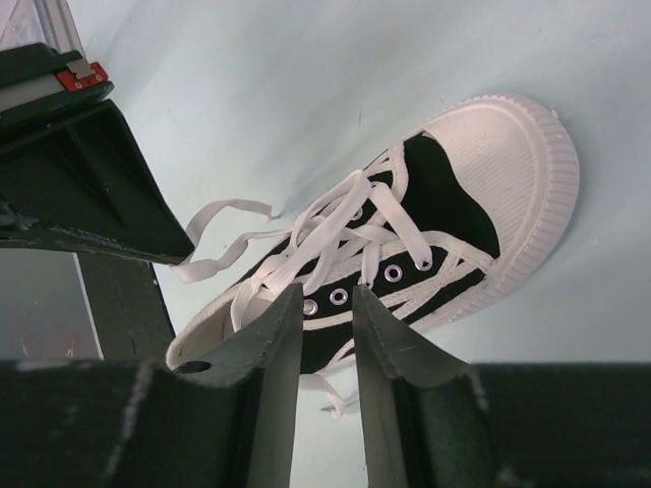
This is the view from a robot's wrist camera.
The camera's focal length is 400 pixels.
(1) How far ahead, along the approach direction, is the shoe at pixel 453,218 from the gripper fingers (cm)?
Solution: 5 centimetres
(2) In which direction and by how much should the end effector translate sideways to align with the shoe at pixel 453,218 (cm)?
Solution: Right 6 centimetres
